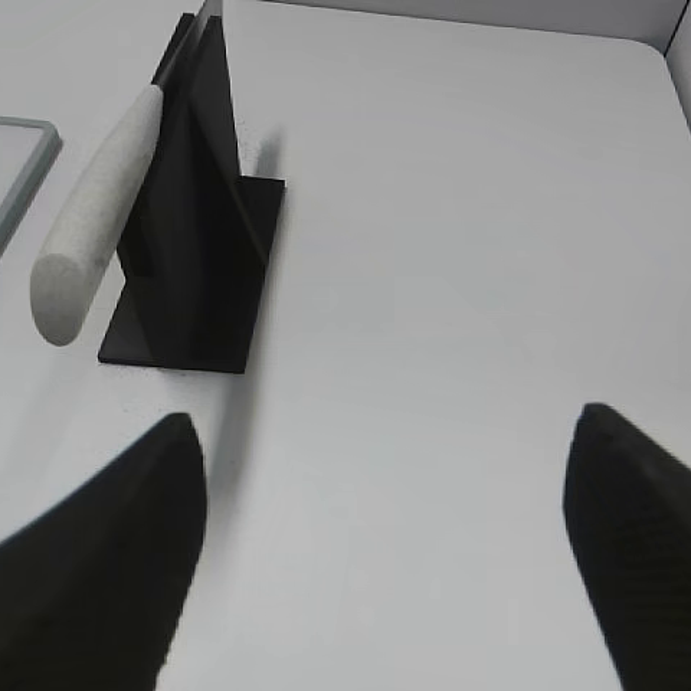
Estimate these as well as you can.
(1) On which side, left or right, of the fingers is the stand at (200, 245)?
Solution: left
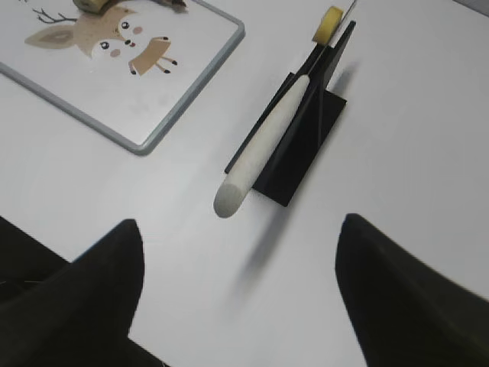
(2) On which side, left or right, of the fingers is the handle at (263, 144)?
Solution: right
